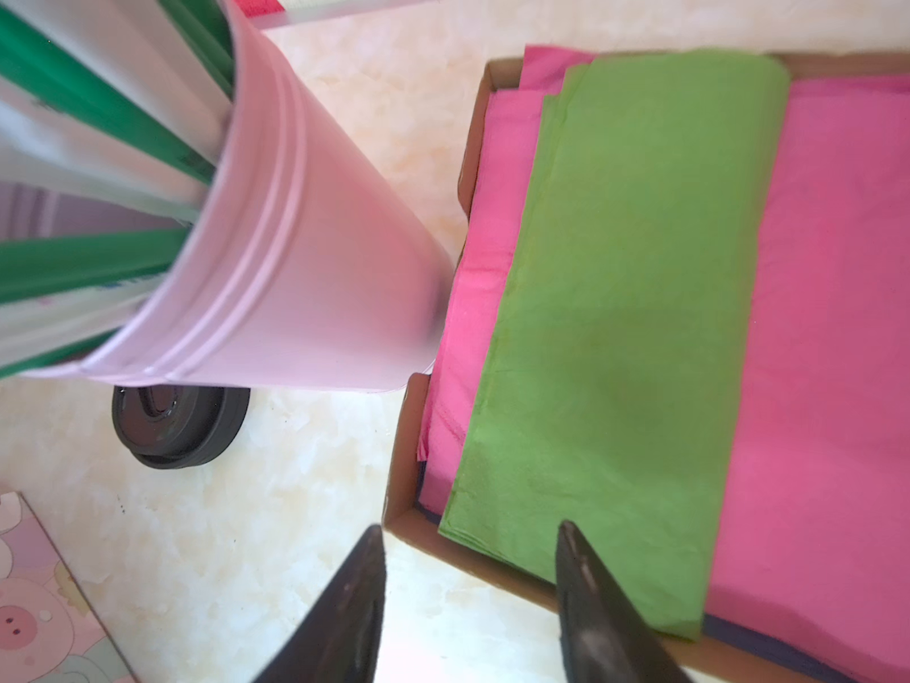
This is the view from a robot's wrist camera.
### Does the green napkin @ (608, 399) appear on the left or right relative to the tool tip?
right

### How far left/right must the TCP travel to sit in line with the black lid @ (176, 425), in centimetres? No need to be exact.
18 left

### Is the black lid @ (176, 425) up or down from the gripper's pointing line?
down

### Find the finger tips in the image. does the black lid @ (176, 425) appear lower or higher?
higher

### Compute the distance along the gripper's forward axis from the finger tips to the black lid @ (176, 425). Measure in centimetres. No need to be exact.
12

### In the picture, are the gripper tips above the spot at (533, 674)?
yes

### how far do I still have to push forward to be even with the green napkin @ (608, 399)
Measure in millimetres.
60

